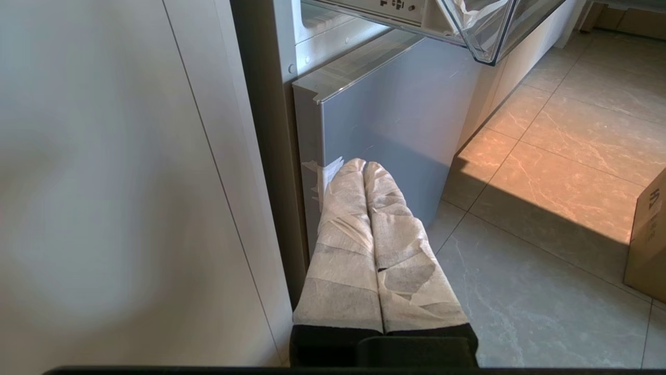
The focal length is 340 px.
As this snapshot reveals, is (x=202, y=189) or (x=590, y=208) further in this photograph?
(x=590, y=208)

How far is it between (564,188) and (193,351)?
4.683 feet

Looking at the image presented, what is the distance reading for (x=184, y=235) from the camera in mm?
428

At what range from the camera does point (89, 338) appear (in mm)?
384

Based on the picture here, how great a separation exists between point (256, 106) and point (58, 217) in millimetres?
252

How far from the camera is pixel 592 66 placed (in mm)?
2040

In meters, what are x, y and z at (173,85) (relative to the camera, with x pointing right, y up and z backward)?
(-0.148, 0.098, -0.328)

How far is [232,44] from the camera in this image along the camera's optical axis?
0.36 m

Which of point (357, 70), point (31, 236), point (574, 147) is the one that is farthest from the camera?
point (574, 147)

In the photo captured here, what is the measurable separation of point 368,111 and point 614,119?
1813 mm

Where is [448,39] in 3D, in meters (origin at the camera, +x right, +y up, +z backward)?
(0.121, 0.151, -0.346)

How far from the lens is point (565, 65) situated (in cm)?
203.5

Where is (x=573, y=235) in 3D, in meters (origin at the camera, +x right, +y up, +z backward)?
(0.861, -0.166, -1.199)

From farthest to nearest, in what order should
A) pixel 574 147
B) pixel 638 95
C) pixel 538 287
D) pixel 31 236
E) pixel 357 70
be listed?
pixel 638 95, pixel 574 147, pixel 538 287, pixel 357 70, pixel 31 236

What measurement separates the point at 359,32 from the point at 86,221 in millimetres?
409

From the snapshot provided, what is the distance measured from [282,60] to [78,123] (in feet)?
0.70

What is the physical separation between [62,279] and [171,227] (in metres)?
0.11

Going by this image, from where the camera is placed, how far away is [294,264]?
698mm

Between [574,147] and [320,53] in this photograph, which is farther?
[574,147]

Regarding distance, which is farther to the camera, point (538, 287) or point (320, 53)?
point (538, 287)

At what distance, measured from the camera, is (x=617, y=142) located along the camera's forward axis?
5.091 feet

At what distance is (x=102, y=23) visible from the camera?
0.26 m

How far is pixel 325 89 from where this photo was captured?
408mm
